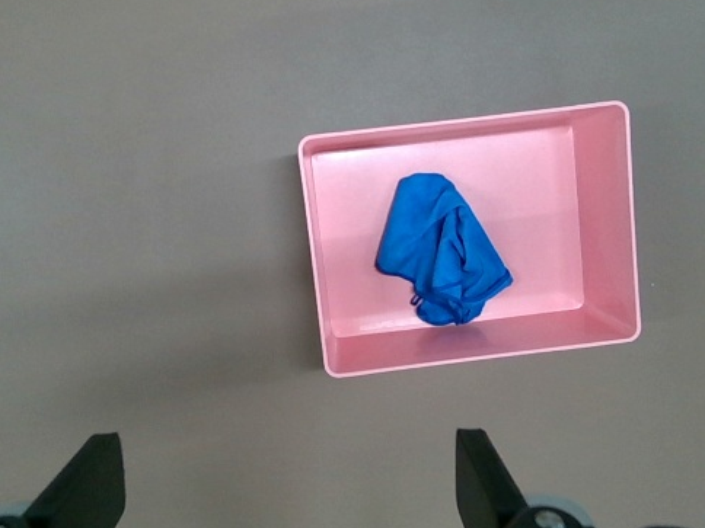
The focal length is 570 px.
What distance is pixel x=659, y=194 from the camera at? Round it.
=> Maybe 66 centimeters.
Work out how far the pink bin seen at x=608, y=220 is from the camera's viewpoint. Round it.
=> 60 centimeters.
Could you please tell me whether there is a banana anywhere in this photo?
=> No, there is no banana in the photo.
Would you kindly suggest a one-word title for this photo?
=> Tidying
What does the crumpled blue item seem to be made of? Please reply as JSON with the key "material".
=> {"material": "fabric"}
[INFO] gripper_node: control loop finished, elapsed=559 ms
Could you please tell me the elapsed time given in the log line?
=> The elapsed time in the log line is 559 ms.
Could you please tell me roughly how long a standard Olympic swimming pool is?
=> A standard Olympic swimming pool is 50 metres long.
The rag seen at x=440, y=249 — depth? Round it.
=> The rag seen at x=440, y=249 sits about 60 centimeters away.
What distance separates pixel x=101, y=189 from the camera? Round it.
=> 62 centimeters or so.
